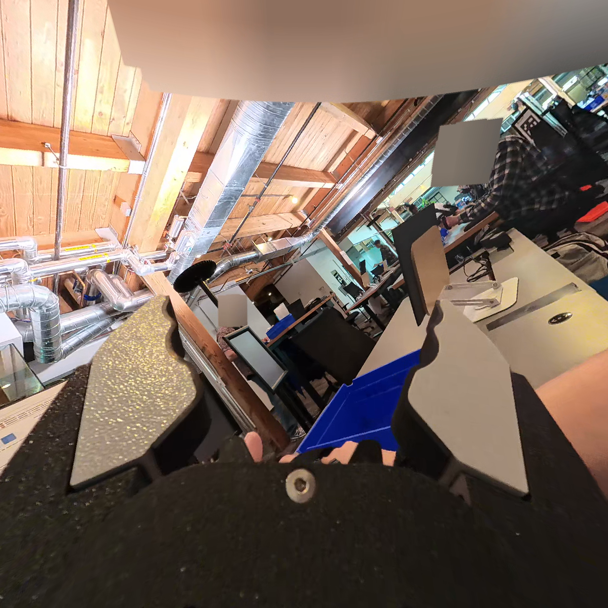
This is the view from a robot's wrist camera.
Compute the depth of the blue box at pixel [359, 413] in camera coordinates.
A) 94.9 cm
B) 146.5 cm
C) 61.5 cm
C
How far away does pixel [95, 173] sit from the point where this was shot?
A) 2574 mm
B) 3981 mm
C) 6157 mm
A
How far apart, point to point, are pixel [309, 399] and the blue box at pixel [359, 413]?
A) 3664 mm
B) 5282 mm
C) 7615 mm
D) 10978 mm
A
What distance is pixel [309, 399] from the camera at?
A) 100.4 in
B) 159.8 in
B
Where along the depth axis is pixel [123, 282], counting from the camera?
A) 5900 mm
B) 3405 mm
B
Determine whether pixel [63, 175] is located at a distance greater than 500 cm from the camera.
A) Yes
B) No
B
